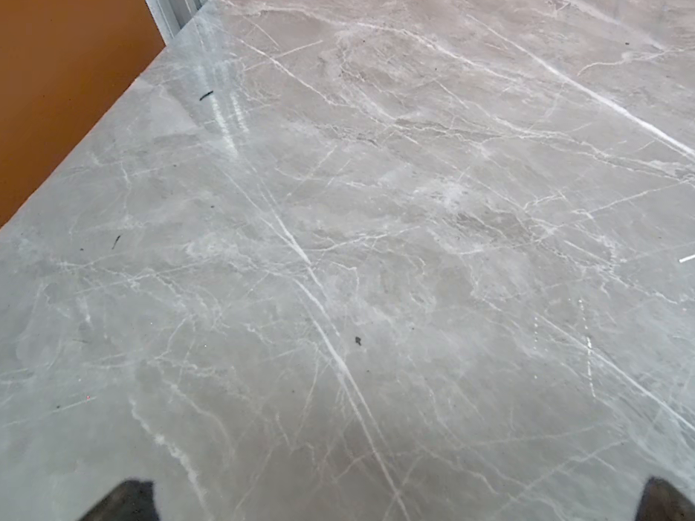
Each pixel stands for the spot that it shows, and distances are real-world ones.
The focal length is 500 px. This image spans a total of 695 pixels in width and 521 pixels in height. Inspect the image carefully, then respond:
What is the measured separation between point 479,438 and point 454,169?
139 mm

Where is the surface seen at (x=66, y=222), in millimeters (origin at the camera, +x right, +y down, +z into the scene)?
(-156, -21, 297)

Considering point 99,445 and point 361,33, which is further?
point 361,33

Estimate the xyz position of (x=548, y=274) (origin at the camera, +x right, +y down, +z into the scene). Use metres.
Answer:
(0.090, 0.005, 0.216)

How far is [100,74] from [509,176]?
31.5 centimetres

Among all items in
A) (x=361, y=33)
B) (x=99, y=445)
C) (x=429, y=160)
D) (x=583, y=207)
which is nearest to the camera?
(x=99, y=445)

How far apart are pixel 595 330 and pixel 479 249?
61 mm

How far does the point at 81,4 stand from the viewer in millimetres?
366

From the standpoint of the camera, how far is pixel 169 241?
273mm

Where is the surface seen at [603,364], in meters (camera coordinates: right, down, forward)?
(0.099, 0.037, 0.186)

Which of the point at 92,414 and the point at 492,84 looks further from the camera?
the point at 492,84

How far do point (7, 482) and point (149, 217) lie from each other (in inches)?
5.12

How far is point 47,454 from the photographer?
21.1cm

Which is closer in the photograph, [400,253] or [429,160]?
[400,253]

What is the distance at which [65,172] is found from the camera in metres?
0.330

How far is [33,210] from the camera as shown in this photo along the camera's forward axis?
1.019ft

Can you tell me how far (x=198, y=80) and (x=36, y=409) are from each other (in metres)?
0.236

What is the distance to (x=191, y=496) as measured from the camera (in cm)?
19.0

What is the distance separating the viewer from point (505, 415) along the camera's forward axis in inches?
7.20

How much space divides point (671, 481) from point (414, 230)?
0.458ft

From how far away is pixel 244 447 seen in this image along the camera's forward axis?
0.646ft

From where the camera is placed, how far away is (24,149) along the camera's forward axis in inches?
13.27

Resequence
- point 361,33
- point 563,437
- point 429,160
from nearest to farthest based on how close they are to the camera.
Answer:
point 563,437
point 429,160
point 361,33
